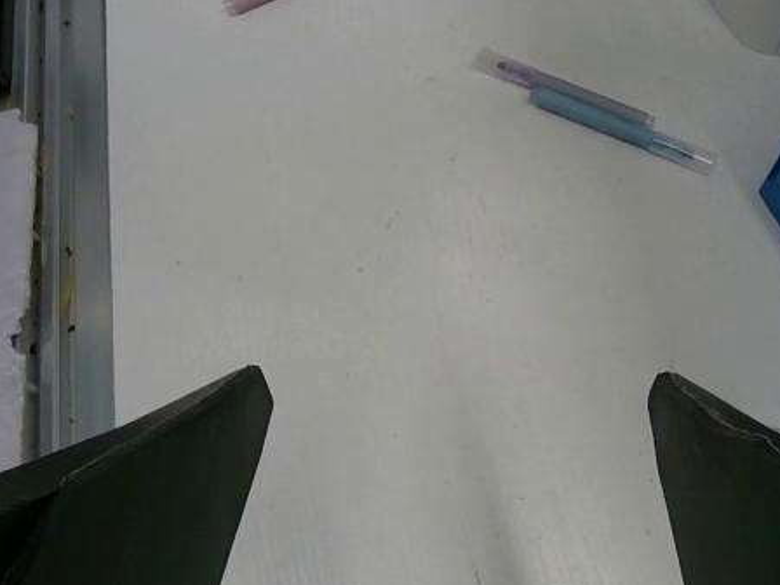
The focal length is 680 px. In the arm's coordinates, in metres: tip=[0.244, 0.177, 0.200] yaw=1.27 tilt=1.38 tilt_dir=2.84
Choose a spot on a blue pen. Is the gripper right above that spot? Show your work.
Blue pen: at (653, 141)
Spot straight below the gripper: (461, 540)
Gap right in the image ≈ 0.109 m
Gap up in the image ≈ 0.226 m
Image right, in the arm's axes = (cos(yaw), sin(yaw)) = (cos(1.27), sin(1.27)) = (0.296, 0.955)
Image up, in the arm's axes = (-sin(yaw), cos(yaw)) = (-0.955, 0.296)
Move = gap right × image right + gap up × image up = 0.109 × (0.296, 0.955) + 0.226 × (-0.955, 0.296) = (-0.184, 0.171) m
Target = tip + move = (0.244, 0.177) + (-0.184, 0.171) = (0.060, 0.348) m
Length of the move = √((-0.184)² + 0.171²) = 0.251 m
Lined up (within 0.02 m)? 0.251 ≥ 0.02, so no
